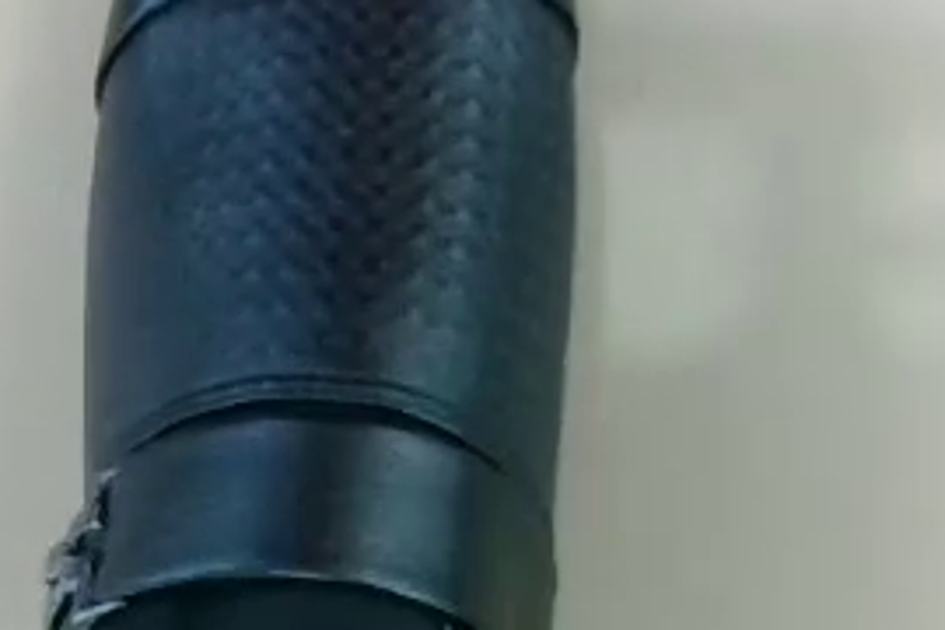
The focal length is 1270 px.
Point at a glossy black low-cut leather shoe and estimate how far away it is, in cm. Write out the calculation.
Pixel: (327, 295)
Edges: (90, 367), (557, 410)
Span in pixels = √((557 - 90)² + (410 - 367)²) = 469 px
Real span ≈ 6.4 cm
Depth = focal length · real span / span in pixels = 1270 · 6.4 / 469 = 17.3 cm
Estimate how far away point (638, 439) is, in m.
0.24
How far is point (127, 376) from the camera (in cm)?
16.6
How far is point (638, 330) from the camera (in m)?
0.23
